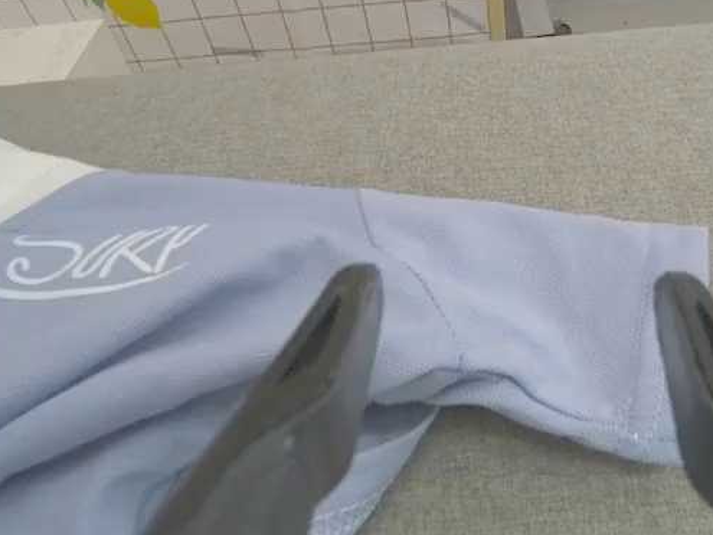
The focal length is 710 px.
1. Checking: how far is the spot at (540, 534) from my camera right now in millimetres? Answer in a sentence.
The camera is 167mm from the spot at (540, 534).
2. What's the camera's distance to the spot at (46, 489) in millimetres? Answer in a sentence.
Its depth is about 177mm.
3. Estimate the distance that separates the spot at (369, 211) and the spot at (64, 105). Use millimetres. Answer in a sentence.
The distance is about 210mm.
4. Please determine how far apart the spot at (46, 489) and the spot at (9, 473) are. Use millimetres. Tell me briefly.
About 9mm, straight-line.
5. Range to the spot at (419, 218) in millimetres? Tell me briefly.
218mm, roughly.
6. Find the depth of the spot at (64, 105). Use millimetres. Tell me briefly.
Roughly 365mm.
